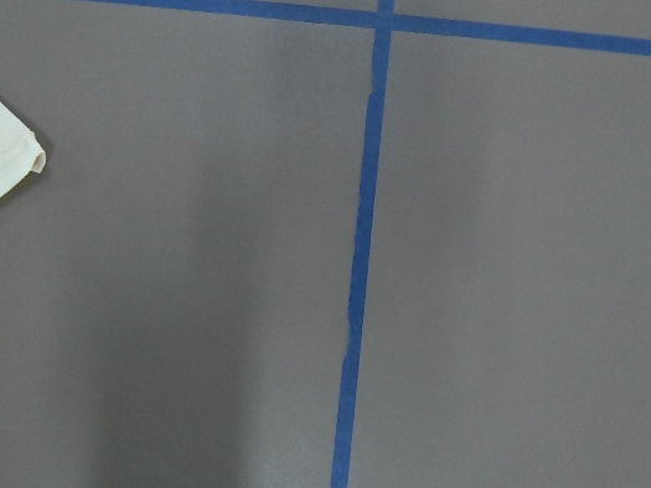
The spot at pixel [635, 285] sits fourteen inches from the camera.
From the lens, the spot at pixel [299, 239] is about fourteen inches away.
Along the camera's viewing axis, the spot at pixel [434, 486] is thirteen inches out.
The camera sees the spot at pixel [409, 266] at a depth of fourteen inches.
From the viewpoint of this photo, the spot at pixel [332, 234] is fourteen inches away.
